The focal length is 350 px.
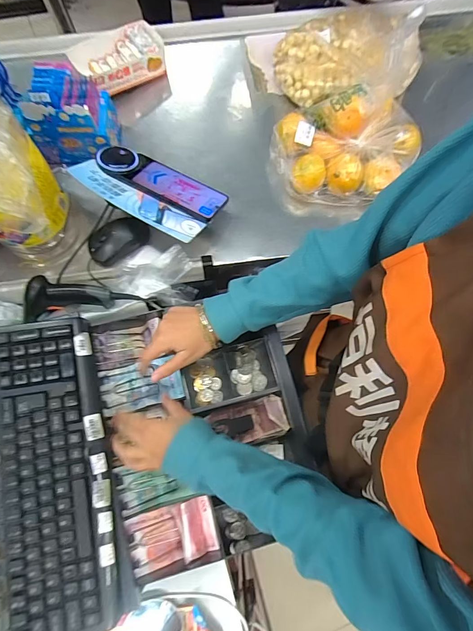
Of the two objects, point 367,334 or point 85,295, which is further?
point 85,295

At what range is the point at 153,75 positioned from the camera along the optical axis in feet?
2.508

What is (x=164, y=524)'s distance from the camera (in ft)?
1.570

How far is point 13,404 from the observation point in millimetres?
428

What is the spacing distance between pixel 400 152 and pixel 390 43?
15.5 centimetres

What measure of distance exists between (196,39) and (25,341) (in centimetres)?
72.9

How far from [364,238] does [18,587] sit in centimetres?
55.2

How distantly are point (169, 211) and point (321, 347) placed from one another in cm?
33.5

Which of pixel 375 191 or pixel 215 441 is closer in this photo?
pixel 215 441

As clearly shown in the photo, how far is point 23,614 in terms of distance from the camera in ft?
1.167

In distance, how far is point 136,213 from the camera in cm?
58.3

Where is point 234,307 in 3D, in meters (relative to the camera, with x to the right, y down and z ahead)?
(-0.004, -0.005, 0.455)

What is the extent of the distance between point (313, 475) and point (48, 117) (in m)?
0.695

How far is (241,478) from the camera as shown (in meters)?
0.370

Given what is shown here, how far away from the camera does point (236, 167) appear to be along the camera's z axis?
0.720 metres

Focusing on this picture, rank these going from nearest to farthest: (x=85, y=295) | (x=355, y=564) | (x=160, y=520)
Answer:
(x=355, y=564), (x=160, y=520), (x=85, y=295)

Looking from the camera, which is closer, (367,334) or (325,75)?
(367,334)

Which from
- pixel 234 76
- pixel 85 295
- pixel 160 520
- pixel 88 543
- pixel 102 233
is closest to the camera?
pixel 88 543

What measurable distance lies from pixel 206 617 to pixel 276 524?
0.925 feet

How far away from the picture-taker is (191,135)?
2.410 ft

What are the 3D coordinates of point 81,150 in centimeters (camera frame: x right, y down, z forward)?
(-29.1, -30.0, 69.0)

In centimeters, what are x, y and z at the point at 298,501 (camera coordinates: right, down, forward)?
(6.5, 19.8, 34.5)

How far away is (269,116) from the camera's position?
2.471ft
